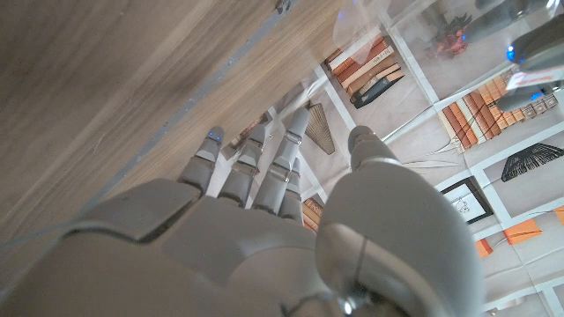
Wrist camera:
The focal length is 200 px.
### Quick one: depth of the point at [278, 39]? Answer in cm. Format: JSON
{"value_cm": 25.5}

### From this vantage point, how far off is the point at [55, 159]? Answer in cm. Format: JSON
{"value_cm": 18.1}

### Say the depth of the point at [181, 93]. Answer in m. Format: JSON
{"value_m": 0.220}

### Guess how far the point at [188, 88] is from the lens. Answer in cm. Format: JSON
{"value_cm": 21.9}

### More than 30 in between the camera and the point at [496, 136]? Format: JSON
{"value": false}

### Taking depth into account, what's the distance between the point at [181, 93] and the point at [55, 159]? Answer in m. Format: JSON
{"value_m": 0.124}

